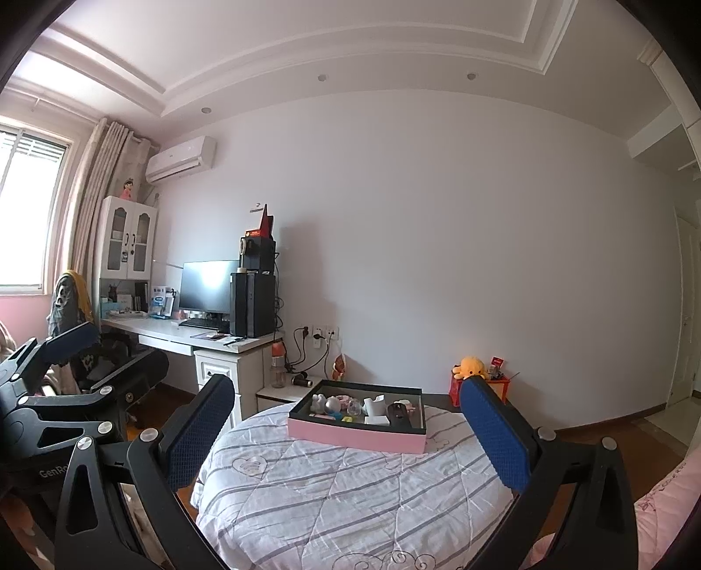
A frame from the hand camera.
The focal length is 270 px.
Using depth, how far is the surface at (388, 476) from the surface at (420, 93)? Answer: I get 89.1 inches.
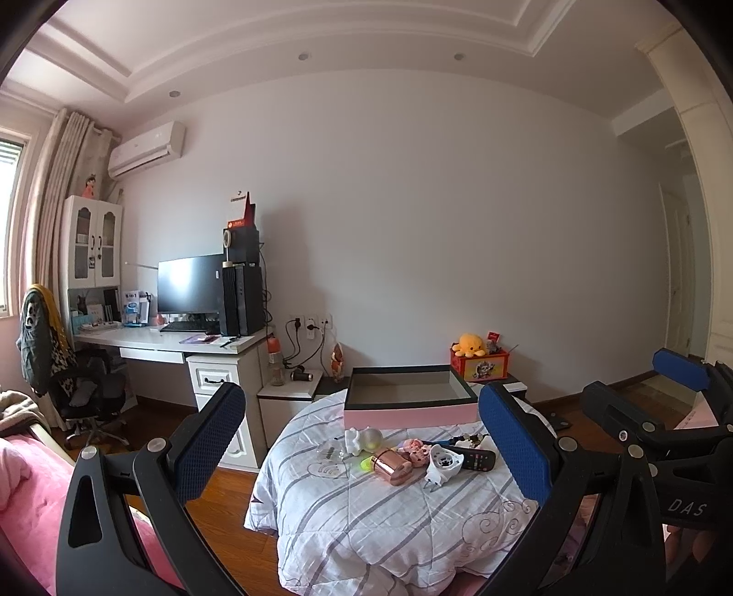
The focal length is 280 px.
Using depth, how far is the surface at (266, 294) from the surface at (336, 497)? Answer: I get 59.5 inches.
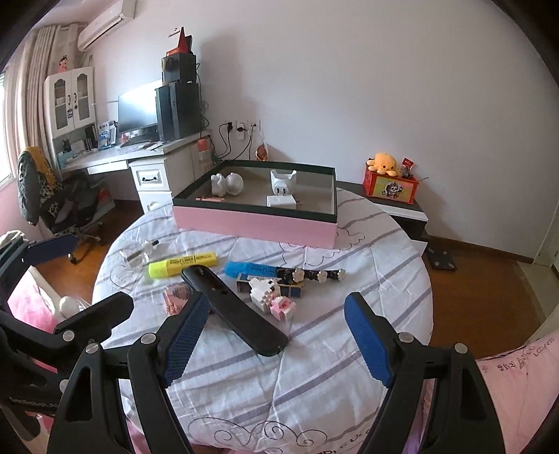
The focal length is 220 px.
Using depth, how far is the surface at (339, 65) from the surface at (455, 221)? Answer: I get 57.9 inches.
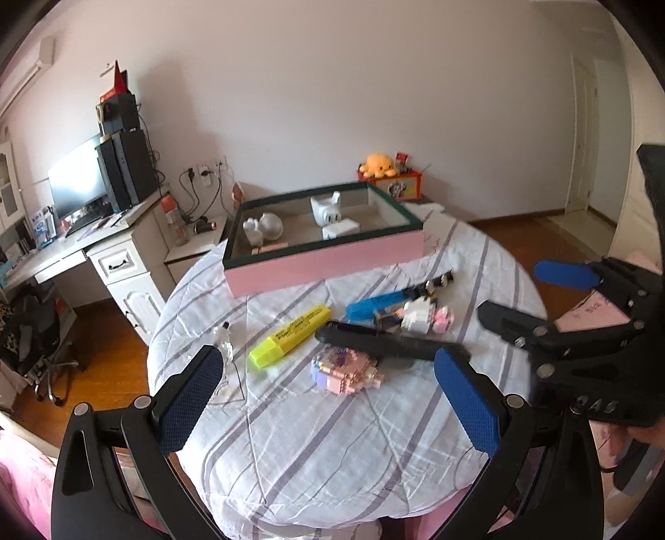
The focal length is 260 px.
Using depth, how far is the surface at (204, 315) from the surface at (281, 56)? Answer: I get 53.8 inches.
